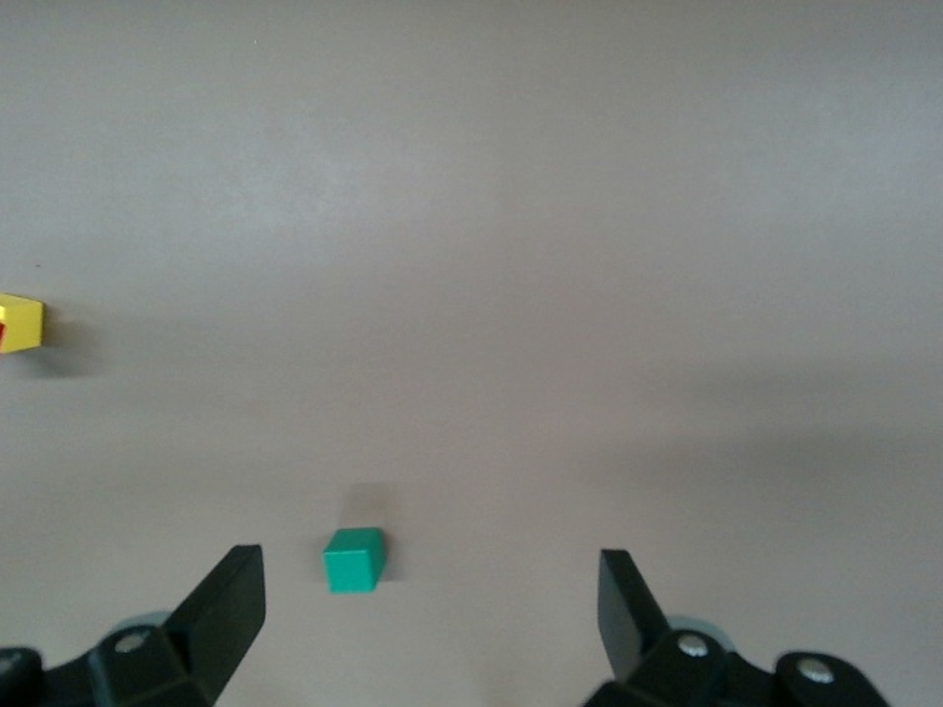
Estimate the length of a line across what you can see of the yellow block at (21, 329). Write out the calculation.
Real span ≈ 5.4 cm
Endpoints: (21, 298), (21, 349)
Span in the image = 349 - 298 = 51 px
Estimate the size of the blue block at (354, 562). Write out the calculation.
Real span ≈ 6.4 cm
Endpoints: (354, 529), (354, 592)
Span in the image = 592 - 529 = 63 px
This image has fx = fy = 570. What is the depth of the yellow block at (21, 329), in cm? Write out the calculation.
Distance from the camera = focal length × real span / span in the image = 570 × 5.4 / 51 = 60.4 cm
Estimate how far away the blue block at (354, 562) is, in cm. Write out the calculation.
Distance from the camera = focal length × real span / span in the image = 570 × 6.4 / 63 = 57.9 cm
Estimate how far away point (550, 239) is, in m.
0.551
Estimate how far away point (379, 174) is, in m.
0.553
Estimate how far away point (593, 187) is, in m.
0.540
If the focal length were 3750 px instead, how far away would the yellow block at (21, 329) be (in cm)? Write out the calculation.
Distance from the camera = focal length × real span / span in the image = 3750 × 5.4 / 51 = 397.1 cm
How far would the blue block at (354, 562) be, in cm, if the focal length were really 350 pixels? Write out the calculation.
Distance from the camera = focal length × real span / span in the image = 350 × 6.4 / 63 = 35.6 cm
